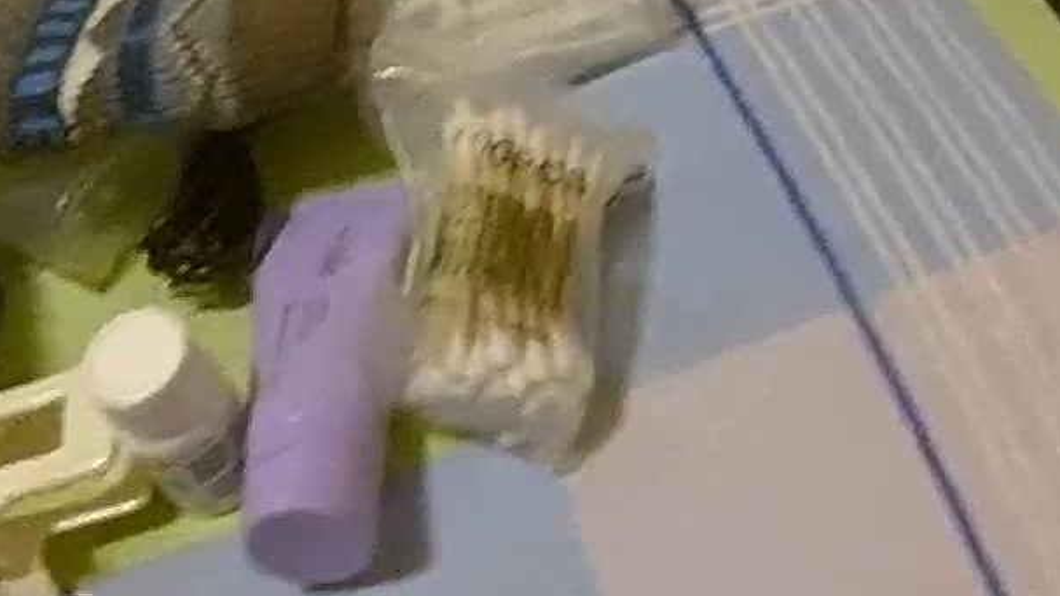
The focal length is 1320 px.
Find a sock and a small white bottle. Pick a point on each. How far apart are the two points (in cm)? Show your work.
Sock: at (219, 21), depth ≈ 31.1 cm
Small white bottle: at (161, 385), depth ≈ 25.6 cm
Offset across the image ≈ 8.5 cm
Depth offset = 31.1 - 25.6 = 5.5 cm
Total distance = √(offset across the image² + depth offset²) = √(8.5² + 5.5²) = 10.1 cm
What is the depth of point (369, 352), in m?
0.283
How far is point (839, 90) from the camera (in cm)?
32.9
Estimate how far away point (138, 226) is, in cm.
34.1
